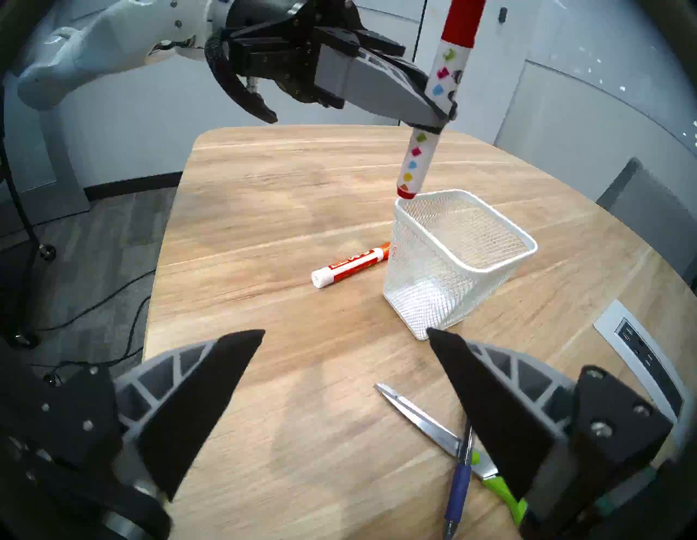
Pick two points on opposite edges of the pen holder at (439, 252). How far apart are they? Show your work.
Actual span ~ 13.3 cm
Edges: (386, 299), (488, 205)
Span in the image = sqrt((488 - 386)**2 + (299 - 205)**2) = 139 px
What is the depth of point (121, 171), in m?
1.570
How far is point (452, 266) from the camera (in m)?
0.173
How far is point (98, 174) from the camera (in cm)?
149.9
